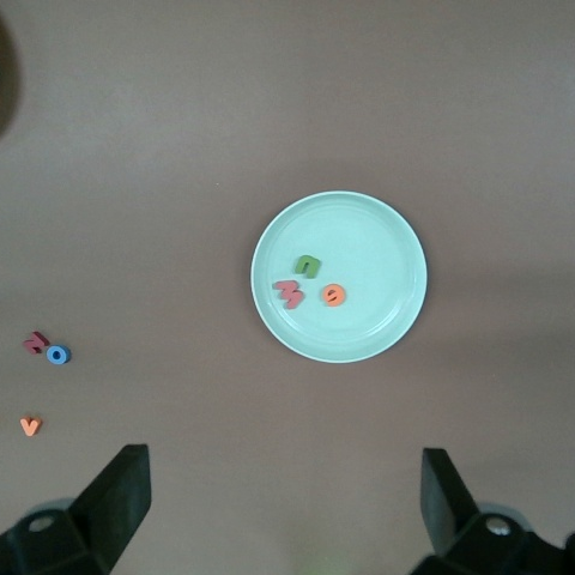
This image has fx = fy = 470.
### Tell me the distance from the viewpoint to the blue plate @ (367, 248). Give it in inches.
21.0 inches

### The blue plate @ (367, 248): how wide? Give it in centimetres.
19.8 centimetres

